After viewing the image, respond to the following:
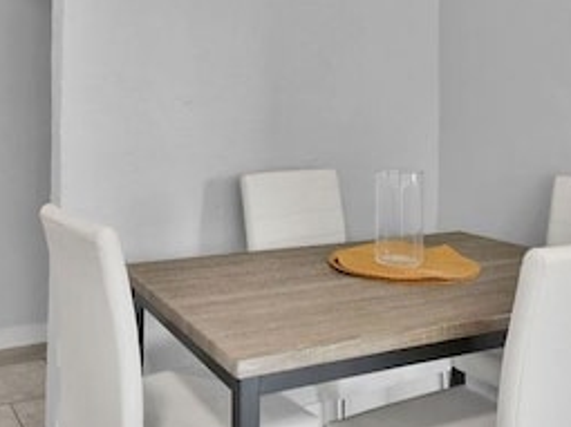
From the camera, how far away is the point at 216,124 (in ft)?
7.70

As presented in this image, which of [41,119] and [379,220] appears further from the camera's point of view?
[41,119]

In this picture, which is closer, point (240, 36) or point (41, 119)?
point (240, 36)

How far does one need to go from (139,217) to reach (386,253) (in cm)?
79

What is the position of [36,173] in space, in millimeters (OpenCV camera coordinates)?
(-1262, -207, 3410)

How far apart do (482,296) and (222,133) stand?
1.04 m

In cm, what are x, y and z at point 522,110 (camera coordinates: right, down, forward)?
(86, -39, 258)

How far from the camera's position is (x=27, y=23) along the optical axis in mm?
3270

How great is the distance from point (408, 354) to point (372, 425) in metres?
0.24

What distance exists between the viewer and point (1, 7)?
3.20m

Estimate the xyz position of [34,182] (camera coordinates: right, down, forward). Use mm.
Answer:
(-1270, -162, 3406)

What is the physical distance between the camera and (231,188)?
7.90ft

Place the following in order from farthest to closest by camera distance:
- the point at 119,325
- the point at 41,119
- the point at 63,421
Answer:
the point at 41,119 > the point at 63,421 > the point at 119,325

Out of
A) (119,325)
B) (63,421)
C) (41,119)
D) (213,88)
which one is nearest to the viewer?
(119,325)

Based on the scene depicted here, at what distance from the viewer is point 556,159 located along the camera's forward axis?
249 cm

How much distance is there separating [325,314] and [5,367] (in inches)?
85.4

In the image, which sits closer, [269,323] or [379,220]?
[269,323]

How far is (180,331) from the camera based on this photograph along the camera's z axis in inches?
60.4

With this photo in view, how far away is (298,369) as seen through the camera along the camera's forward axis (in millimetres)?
1350

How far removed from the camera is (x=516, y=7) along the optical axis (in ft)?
8.34

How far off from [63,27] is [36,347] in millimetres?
1965

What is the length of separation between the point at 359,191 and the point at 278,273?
0.92m

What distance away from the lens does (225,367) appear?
132cm
